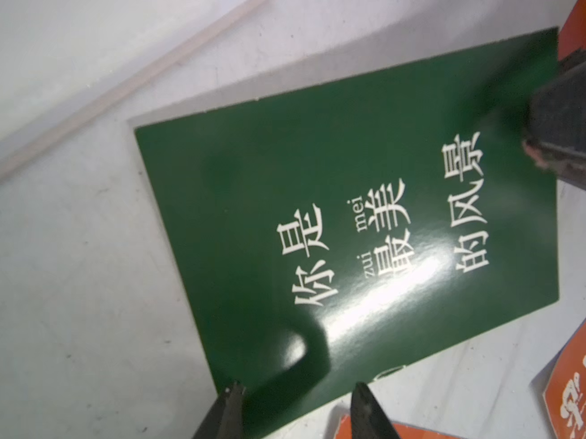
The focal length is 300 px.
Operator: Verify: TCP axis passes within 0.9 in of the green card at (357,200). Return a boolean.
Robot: False
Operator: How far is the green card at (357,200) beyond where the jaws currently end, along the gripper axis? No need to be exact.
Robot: Around 3 cm to go.
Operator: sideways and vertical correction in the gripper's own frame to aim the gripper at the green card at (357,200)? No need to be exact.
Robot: Go 2 cm to the right and 5 cm up.
